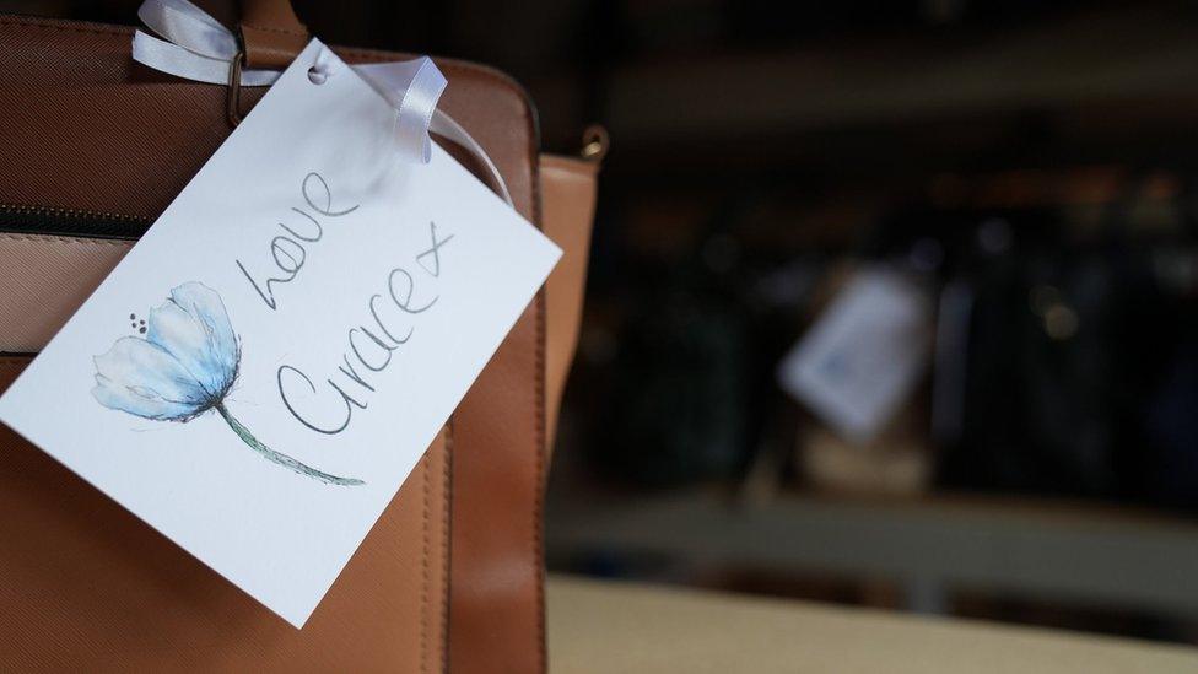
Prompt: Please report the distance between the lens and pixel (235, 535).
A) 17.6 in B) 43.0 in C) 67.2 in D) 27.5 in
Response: A)

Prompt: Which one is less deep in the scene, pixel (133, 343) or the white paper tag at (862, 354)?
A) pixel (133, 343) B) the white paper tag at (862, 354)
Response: A)

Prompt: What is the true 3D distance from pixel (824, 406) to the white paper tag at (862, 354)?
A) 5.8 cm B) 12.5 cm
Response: A)

